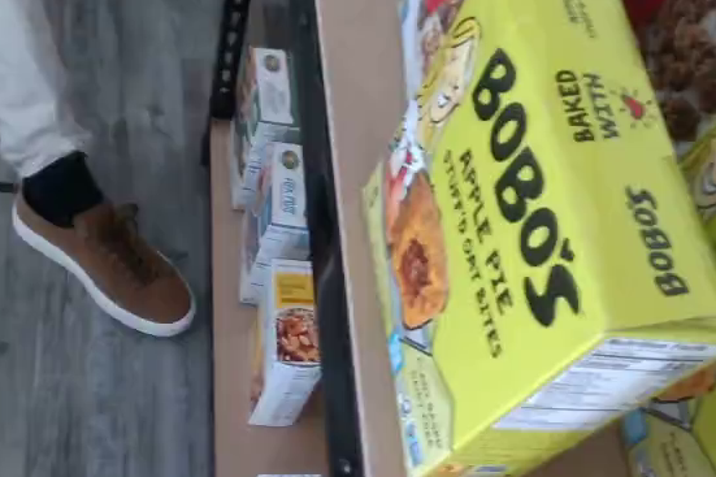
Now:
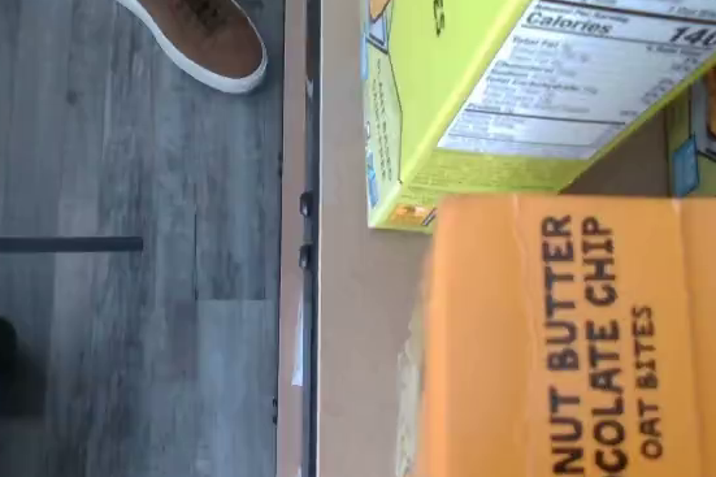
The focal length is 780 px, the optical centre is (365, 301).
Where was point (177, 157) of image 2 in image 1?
[107, 400]
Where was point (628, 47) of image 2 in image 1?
[635, 373]
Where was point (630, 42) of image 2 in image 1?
[638, 371]
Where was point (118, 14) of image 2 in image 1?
[51, 271]
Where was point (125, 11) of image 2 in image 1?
[59, 268]
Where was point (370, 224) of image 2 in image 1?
out of view
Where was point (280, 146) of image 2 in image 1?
[207, 383]
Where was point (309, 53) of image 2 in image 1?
[332, 340]
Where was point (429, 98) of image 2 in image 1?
[488, 396]
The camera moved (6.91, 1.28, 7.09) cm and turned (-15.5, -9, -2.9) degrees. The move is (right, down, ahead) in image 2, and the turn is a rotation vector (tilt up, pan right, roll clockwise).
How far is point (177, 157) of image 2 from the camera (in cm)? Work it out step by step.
Match in image 1: (107, 400)
Lens distortion: small
With the camera's turn undone = (107, 400) rotated by (15.5, 9, 2.9) degrees = (238, 178)
Shift in x = 238 - 177 = 61 px
Pixels from centre = 238 - 365 = -127 px
Depth = (focal length · move right - pixels from centre · move ahead) / shift = (780 · 6.91 - (-127) · 7.09) / 61 = (5389.8 - (-900.43)) / 61 = 6290.23 / 61 = 103.1 cm
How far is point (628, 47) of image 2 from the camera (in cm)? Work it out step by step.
Match in image 1: (635, 373)
Lens distortion: small
With the camera's turn undone = (635, 373) rotated by (15.5, 9, 2.9) degrees = (787, 176)
Shift in x = 787 - 628 = 159 px
Pixels from centre = 787 - 365 = 422 px
Depth = (focal length · move right - pixels from centre · move ahead) / shift = (780 · 6.91 - 422 · 7.09) / 159 = (5389.8 - 2991.98) / 159 = 2397.82 / 159 = 15.1 cm
